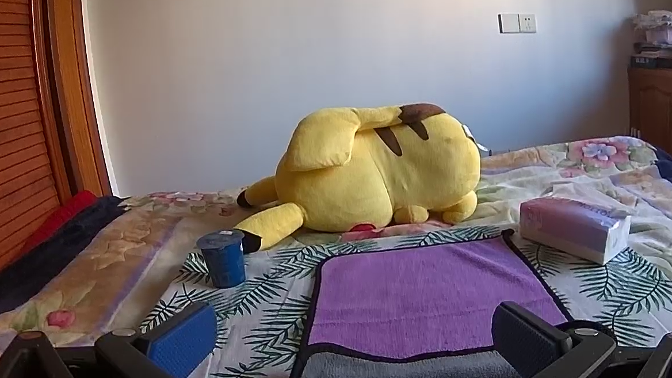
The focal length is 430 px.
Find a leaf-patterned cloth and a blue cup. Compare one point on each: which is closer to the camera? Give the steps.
Leaf-patterned cloth: at (262, 326), depth ~ 48.0 cm
Blue cup: at (222, 260), depth ~ 56.5 cm
Comparison: 48.0 < 56.5
Closer to the camera: leaf-patterned cloth
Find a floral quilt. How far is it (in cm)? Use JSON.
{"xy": [641, 176], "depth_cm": 87.7}
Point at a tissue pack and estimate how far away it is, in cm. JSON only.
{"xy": [575, 228], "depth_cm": 54.5}
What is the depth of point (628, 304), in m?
0.421
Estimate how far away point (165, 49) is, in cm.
166.7
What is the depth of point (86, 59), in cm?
161.2
